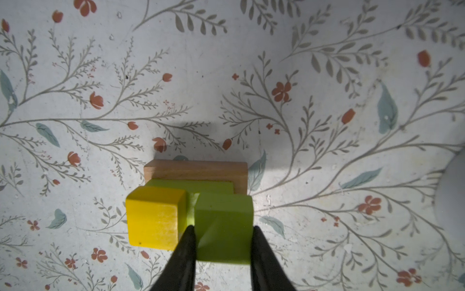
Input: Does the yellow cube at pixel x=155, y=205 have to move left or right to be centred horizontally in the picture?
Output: right
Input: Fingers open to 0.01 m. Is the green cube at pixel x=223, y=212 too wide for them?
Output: yep
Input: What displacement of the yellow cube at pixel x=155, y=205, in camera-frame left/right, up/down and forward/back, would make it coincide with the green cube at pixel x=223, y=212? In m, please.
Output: right by 0.036 m, down by 0.001 m, back by 0.007 m
